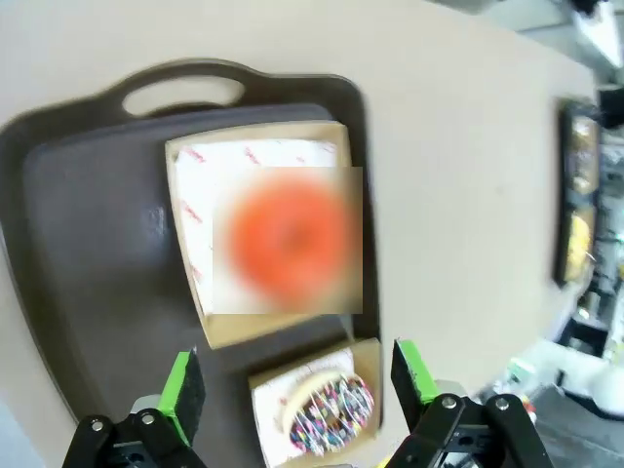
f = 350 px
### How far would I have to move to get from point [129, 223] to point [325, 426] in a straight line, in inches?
10 inches

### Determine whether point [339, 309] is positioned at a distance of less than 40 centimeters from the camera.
yes

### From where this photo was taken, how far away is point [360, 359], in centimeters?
33 centimeters

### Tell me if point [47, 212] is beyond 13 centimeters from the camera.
yes

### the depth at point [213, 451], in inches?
12 inches

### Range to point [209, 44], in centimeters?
24 centimeters

